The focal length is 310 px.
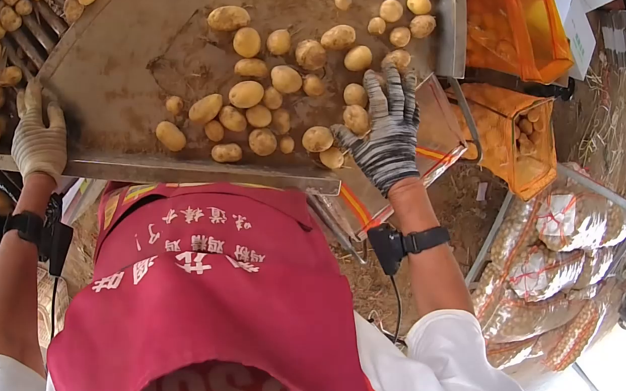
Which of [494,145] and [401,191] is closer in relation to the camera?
[401,191]

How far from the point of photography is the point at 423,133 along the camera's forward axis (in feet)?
3.975

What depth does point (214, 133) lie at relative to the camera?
15.49 inches

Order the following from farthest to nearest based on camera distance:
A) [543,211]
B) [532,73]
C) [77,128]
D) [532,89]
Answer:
[532,89]
[543,211]
[532,73]
[77,128]

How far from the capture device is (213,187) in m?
0.321

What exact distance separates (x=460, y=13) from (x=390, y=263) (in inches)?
15.31

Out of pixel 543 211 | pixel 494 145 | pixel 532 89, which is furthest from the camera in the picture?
pixel 532 89

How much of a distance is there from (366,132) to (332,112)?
0.066 meters

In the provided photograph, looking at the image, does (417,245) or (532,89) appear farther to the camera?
(532,89)

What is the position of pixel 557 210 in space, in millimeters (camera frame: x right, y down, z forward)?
(1079, 91, 1042)

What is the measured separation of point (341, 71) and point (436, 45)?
0.574 ft

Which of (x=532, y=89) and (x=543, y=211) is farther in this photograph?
(x=532, y=89)

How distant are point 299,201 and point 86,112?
0.332 metres

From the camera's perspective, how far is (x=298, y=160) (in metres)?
0.460

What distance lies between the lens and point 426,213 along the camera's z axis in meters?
0.402

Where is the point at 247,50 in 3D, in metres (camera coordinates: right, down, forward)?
(-0.082, -0.185, 0.358)

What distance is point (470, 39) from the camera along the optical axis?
87.0 centimetres

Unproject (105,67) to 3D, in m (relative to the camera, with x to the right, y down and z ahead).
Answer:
(-0.283, -0.172, 0.326)

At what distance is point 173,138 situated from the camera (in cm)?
37.6

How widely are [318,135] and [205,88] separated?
17.0cm

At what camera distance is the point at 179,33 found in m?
0.344

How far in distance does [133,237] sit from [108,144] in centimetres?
20.0

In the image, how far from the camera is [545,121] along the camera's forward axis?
75.7cm
